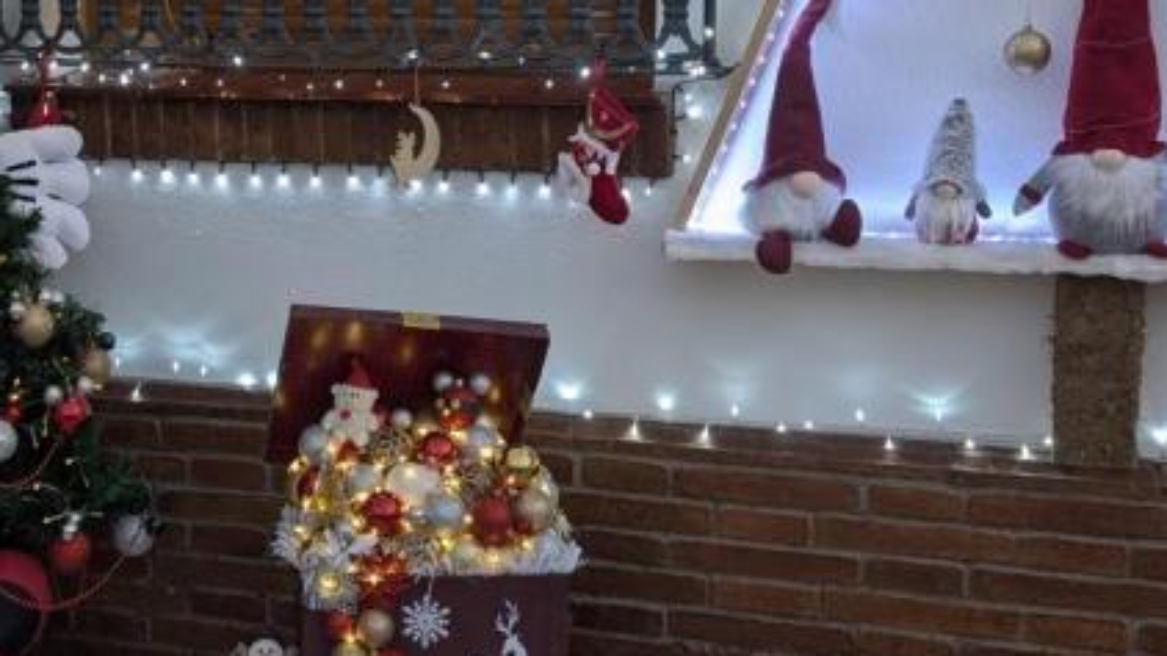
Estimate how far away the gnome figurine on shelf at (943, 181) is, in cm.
287.5
